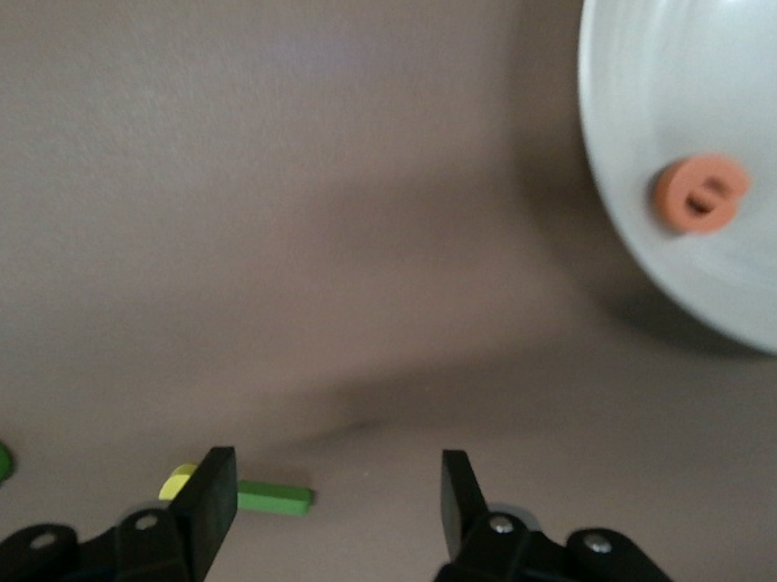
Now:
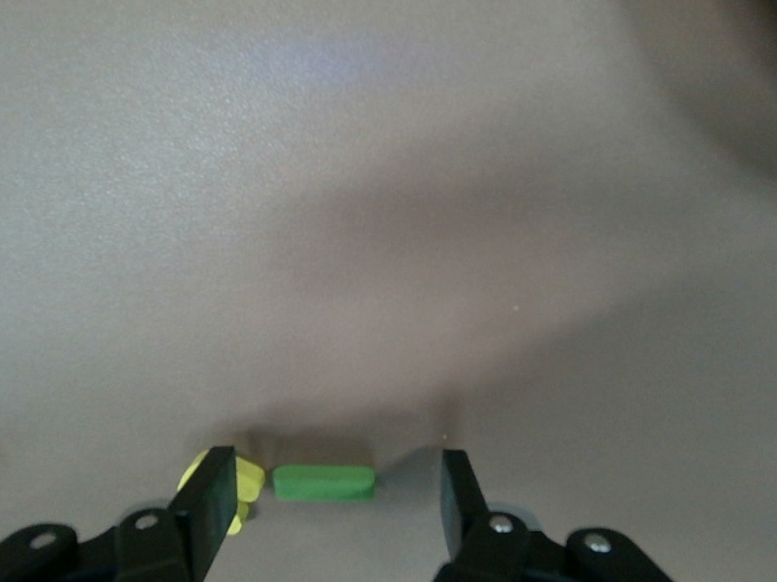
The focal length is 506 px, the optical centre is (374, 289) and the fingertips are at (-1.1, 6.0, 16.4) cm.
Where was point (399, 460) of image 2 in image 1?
[331, 481]
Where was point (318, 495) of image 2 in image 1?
[266, 507]
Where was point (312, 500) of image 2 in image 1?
[261, 509]
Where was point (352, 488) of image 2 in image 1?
[292, 504]
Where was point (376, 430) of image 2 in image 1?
[317, 452]
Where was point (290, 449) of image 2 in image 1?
[248, 467]
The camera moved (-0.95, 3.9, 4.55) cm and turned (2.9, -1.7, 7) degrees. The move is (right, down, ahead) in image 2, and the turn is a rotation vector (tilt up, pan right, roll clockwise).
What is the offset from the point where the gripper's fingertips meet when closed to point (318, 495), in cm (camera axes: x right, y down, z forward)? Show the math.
In image 1: (266, 507)
Lens distortion: small
Without the rotation = (266, 507) rotated by (-2.9, 1.7, -7) degrees = (309, 548)
Disparity in y = 548 - 495 = 53 px
Pixels from centre = 548 - 289 = 259 px
Depth = (focal length * move down - pixels from centre * move ahead) / disparity = (506 * 3.9 - 259 * 4.55) / 53 = (1973.4 - 1178.45) / 53 = 794.95 / 53 = 15.0 cm
Right of the camera = (x - centre x) * depth / focal length = (318 - 374) * 15.0 / 506 = -1.7 cm
Down from the camera = (y - centre y) * depth / focal length = (495 - 289) * 15.0 / 506 = 6.1 cm
Offset = (right, down, depth) - fingertips = (-1.7, 6.1, 15.0) - (-1.1, 6.0, 16.4) = (-0.6, 0.1, -1.4) cm
If I closed now, would that point be between the fingertips? yes
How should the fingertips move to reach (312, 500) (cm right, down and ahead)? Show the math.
In image 1: (261, 509)
Lens distortion: small
Without the rotation = (261, 509) rotated by (-2.9, 1.7, -7) degrees = (304, 550)
Disparity in y = 550 - 500 = 50 px
Pixels from centre = 550 - 289 = 261 px
Depth = (focal length * move down - pixels from centre * move ahead) / disparity = (506 * 3.9 - 261 * 4.55) / 50 = (1973.4 - 1187.55) / 50 = 785.85 / 50 = 15.7 cm
Right of the camera = (x - centre x) * depth / focal length = (312 - 374) * 15.7 / 506 = -1.9 cm
Down from the camera = (y - centre y) * depth / focal length = (500 - 289) * 15.7 / 506 = 6.5 cm
Offset = (right, down, depth) - fingertips = (-1.9, 6.5, 15.7) - (-1.1, 6.0, 16.4) = (-0.8, 0.5, -0.7) cm
If I closed now, would that point be between the fingertips? yes
